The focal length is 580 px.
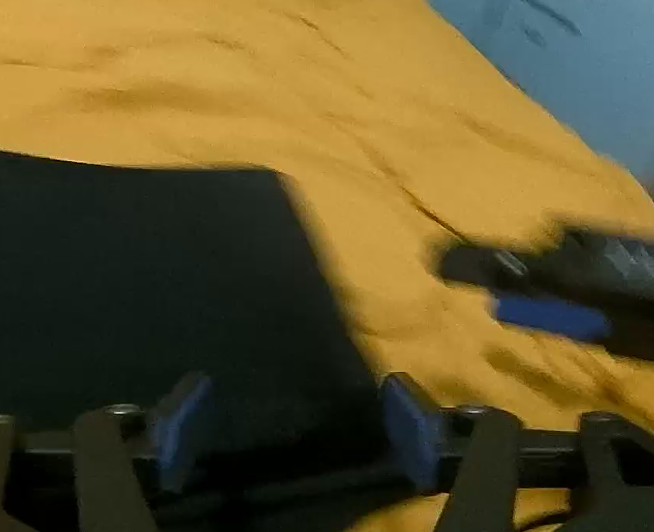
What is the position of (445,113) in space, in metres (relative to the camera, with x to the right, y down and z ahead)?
(0.100, -0.126, 0.467)

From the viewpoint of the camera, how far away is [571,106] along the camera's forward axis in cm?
157.6

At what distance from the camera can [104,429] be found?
93 millimetres

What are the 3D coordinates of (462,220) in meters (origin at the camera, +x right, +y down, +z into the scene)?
(0.082, -0.027, 0.344)

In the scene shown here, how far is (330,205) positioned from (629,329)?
196mm

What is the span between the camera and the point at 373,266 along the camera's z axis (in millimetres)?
292

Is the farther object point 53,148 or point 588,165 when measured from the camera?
point 588,165

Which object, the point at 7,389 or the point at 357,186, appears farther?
the point at 357,186

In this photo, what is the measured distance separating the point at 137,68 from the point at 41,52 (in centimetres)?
10.0

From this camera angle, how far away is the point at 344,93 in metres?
0.458

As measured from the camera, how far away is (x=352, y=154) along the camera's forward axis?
375 millimetres

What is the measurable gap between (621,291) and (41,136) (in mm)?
321

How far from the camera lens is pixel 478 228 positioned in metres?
0.342

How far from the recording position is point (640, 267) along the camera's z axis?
0.494 ft

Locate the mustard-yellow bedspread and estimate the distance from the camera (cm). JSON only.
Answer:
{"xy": [60, 0], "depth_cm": 52.1}

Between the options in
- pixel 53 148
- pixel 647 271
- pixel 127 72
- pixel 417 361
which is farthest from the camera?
pixel 127 72

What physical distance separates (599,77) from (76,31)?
1.451 m

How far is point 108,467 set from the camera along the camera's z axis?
0.081 m
